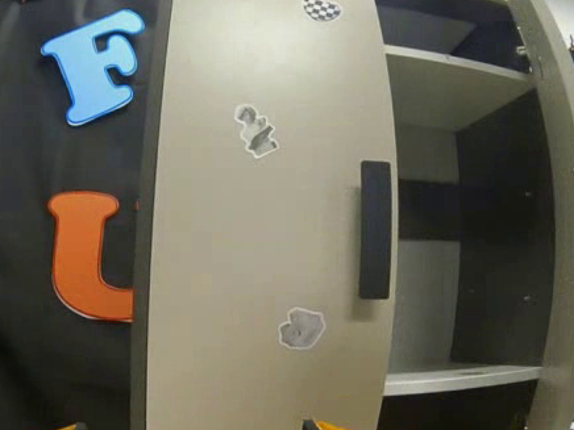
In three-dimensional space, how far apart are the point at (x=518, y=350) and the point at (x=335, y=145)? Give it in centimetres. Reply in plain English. Between the point at (x=518, y=350) and the point at (x=335, y=145), the distance is 42.0 centimetres.
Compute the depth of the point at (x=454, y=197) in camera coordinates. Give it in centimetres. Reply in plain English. The camera is separated from the point at (x=454, y=197) by 73.6 centimetres.
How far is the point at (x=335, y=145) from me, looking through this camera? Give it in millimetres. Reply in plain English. Measured from the camera, the point at (x=335, y=145) is 425 millimetres away.
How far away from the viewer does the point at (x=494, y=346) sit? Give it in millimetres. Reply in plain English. The point at (x=494, y=346) appears at a camera distance of 580 millimetres.
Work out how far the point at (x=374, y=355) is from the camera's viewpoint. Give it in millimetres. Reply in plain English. In camera coordinates, the point at (x=374, y=355) has a depth of 409 millimetres.
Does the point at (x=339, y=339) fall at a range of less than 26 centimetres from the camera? no
